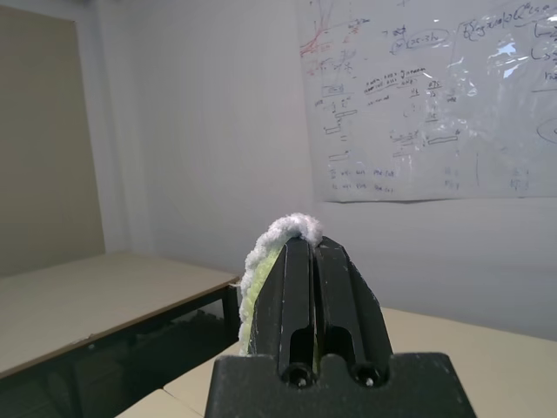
the spot at pixel column 74, row 22 depth value: 2.3 m
the spot at pixel column 117, row 171 depth value: 2.5 m
the spot at pixel column 439, row 30 depth value: 1.2 m
